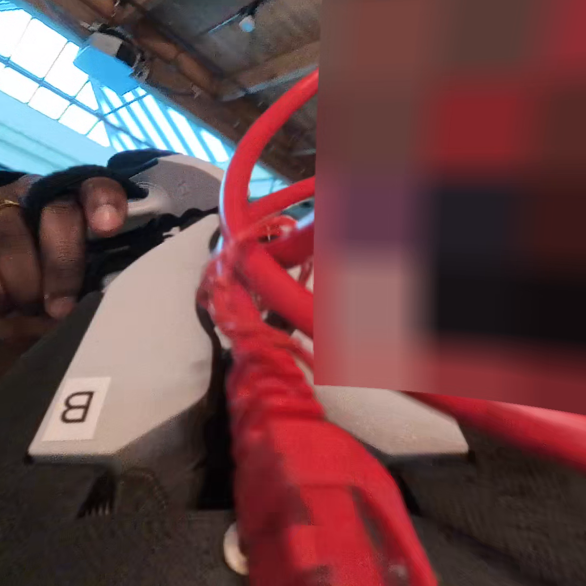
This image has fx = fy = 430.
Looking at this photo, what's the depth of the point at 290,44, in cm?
371 cm.
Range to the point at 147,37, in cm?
392 cm.
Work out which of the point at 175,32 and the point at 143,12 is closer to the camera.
The point at 143,12.
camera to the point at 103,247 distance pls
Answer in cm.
18 cm.
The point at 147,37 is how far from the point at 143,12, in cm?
71 cm.
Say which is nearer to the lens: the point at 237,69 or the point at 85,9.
The point at 85,9.
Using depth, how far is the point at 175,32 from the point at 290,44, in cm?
123 cm.
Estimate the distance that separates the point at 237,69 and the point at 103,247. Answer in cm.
479 cm.
